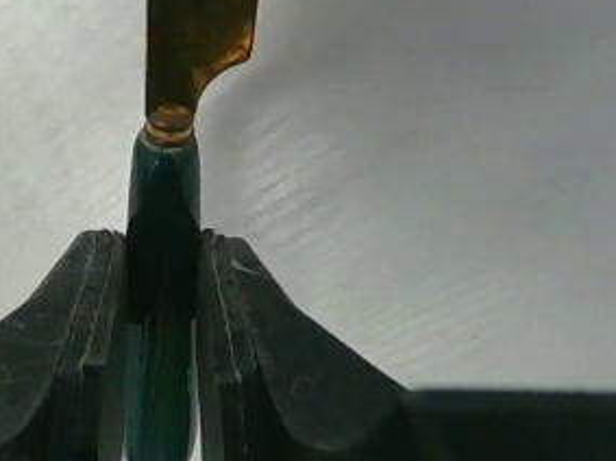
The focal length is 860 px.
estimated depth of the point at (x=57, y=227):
18.8 centimeters
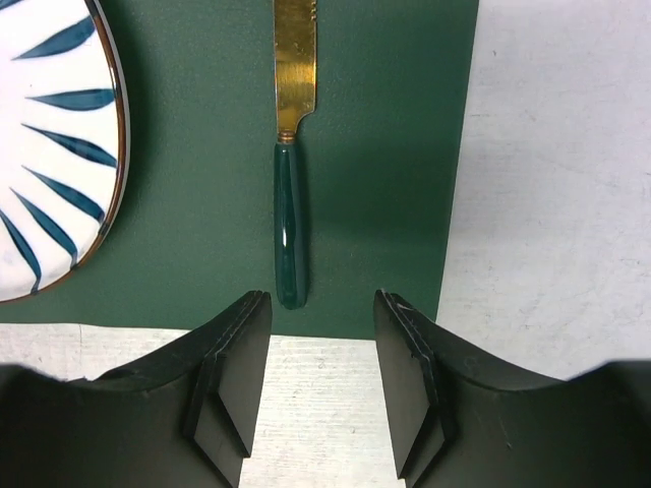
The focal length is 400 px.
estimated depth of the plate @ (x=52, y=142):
17.6 centimeters
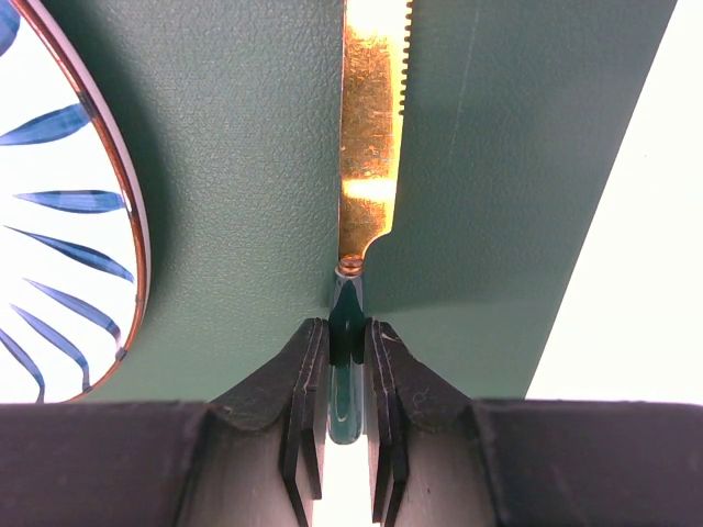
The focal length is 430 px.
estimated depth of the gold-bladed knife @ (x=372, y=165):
12.1 centimeters
